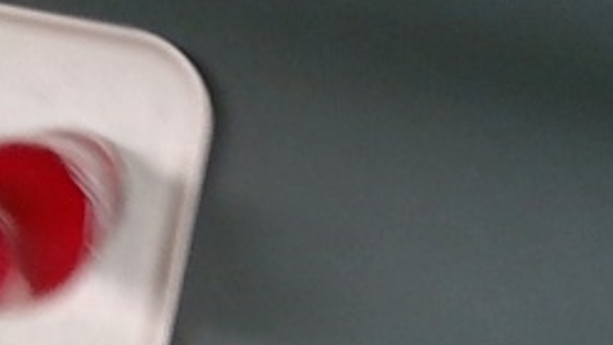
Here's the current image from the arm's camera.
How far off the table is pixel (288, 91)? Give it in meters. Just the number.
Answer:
0.000
